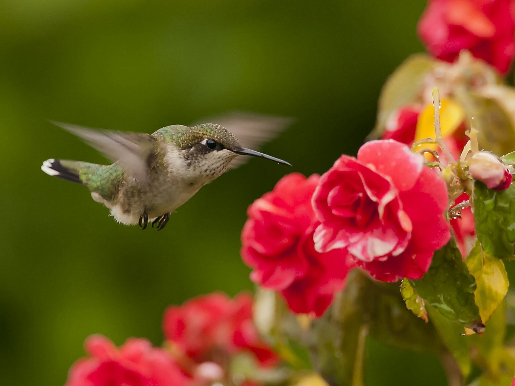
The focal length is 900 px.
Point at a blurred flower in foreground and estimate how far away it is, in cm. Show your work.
Pixel: (291, 247)
Edge pixels: (272, 191), (316, 315)
Span in the image = √((316 − 272)² + (315 − 191)²) = 132 px
Real span ≈ 4.8 cm
Distance = focal length × real span ÷ span in the image = 900 × 4.8 ÷ 132 = 32.7 cm
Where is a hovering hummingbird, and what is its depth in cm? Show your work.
Pixel: (161, 165)
Edge pixels: (47, 173), (286, 124)
Span in the image = √((286 − 47)² + (173 − 124)²) = 244 px
Real span ≈ 8.7 cm
Distance = focal length × real span ÷ span in the image = 900 × 8.7 ÷ 244 = 32.1 cm
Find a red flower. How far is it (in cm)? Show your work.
Pixel: (383, 210)
Edge pixels: (334, 163), (431, 258)
Span in the image = √((431 − 334)² + (258 − 163)²) = 136 px
Real span ≈ 3.9 cm
Distance = focal length × real span ÷ span in the image = 900 × 3.9 ÷ 136 = 25.8 cm
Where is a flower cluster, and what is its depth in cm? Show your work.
Pixel: (346, 224)
Edge pixels: (247, 263), (445, 187)
Span in the image = √((445 − 247)² + (263 − 187)²) = 212 px
Real span ≈ 6.1 cm
Distance = focal length × real span ÷ span in the image = 900 × 6.1 ÷ 212 = 25.9 cm
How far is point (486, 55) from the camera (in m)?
0.422
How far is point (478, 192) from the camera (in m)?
0.253
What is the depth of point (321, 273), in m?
0.323
